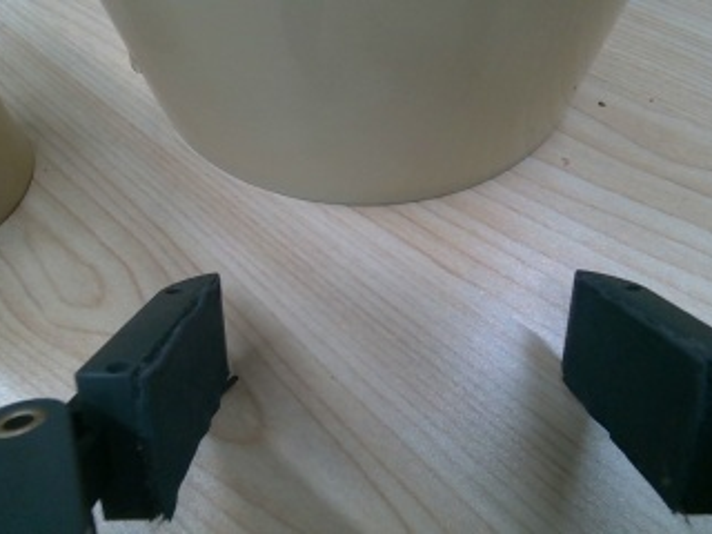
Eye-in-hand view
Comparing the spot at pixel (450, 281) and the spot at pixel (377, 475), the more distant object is the spot at pixel (450, 281).
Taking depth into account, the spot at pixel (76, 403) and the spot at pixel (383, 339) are 0.06 meters apart.
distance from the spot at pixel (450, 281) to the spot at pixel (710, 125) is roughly 0.10 meters
